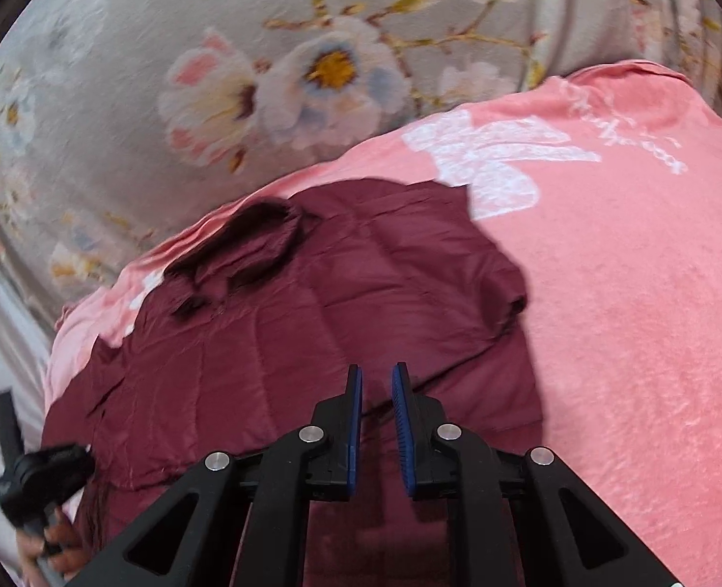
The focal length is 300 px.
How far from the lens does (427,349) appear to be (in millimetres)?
149

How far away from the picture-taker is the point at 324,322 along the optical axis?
196 mm

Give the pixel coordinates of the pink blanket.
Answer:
(640, 313)

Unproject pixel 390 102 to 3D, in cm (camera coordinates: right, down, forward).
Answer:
(4.2, -29.6, 40.4)

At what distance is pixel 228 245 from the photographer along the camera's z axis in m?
0.35

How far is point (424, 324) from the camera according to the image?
0.521ft

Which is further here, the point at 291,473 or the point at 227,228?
the point at 227,228

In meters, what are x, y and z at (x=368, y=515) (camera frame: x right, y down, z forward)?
(0.002, 0.097, 0.107)

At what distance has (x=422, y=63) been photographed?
13.90 inches

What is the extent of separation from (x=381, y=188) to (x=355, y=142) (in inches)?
8.17

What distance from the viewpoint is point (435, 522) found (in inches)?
3.71

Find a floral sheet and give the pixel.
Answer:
[125,117]

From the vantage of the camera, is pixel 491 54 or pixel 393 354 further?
pixel 491 54

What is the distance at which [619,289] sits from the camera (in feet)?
0.46

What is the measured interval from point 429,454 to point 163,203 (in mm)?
561

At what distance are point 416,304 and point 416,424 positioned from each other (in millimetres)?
94

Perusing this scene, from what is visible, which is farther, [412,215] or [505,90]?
[505,90]

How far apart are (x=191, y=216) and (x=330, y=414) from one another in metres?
0.53

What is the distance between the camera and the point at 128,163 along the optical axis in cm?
35.6

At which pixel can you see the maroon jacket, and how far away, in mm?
(297, 343), 196 mm
